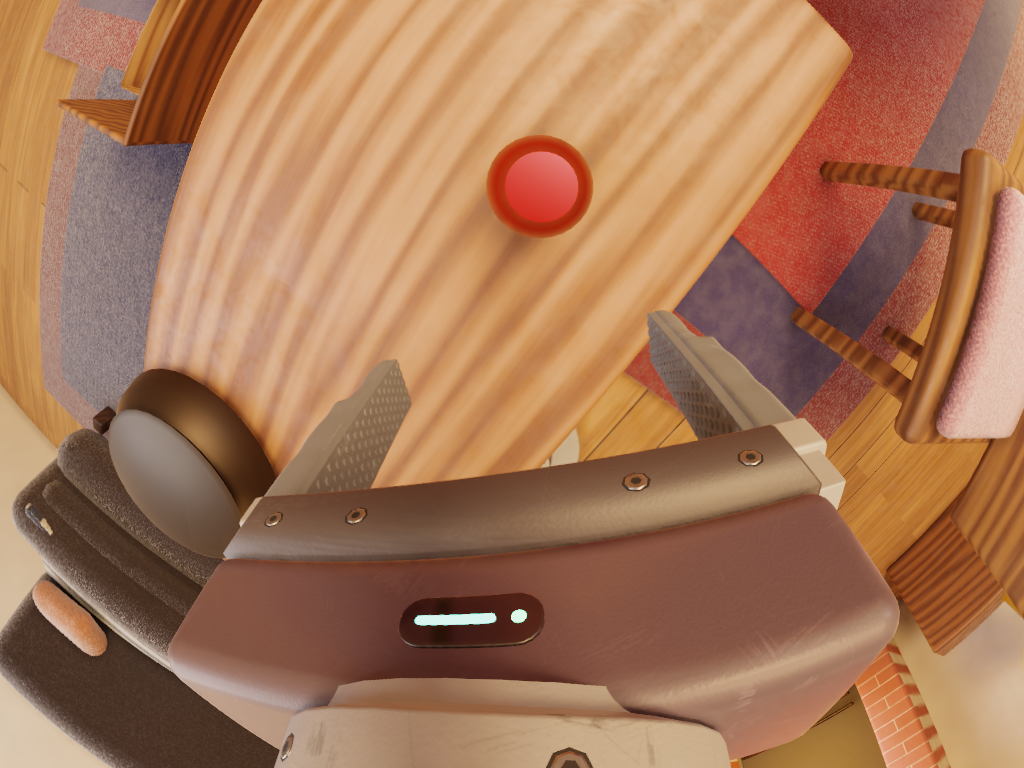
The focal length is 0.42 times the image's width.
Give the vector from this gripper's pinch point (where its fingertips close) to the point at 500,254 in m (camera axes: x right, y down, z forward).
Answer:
(-0.017, -0.124, 0.242)

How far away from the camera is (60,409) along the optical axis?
1160 millimetres

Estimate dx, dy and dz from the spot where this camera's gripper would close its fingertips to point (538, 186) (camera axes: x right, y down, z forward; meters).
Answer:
(0.011, -0.107, 0.050)

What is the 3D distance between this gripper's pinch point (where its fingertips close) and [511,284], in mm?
274

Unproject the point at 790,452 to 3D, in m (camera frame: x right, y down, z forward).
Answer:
(0.048, 0.012, 0.062)

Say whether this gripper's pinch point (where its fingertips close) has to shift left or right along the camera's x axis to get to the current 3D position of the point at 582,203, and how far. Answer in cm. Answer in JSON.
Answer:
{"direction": "right", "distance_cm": 4.2}

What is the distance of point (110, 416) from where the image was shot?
1.07 m

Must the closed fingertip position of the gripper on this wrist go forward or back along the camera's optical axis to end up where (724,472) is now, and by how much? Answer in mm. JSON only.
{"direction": "back", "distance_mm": 122}

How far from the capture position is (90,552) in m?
0.75

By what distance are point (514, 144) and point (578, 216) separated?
0.07 m

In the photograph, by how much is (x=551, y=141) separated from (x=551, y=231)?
6.3cm

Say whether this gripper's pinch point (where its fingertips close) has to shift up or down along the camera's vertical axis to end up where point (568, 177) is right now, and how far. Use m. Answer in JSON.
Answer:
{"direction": "up", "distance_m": 0.112}

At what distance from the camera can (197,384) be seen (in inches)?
19.65

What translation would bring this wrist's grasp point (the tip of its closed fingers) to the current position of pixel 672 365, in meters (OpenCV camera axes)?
(0.052, 0.004, -0.042)

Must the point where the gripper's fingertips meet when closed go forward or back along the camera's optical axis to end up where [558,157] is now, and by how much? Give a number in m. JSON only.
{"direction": "forward", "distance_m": 0.041}

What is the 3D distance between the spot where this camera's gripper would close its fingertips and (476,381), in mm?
313

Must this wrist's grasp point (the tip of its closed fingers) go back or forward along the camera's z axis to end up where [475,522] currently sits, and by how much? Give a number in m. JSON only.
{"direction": "back", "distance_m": 0.119}

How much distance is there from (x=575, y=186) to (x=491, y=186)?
65 millimetres

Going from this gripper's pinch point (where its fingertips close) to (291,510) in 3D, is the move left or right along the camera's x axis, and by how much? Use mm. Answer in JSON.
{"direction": "left", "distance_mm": 51}

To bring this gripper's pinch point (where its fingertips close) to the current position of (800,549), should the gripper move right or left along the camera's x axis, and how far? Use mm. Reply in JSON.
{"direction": "right", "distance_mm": 33}
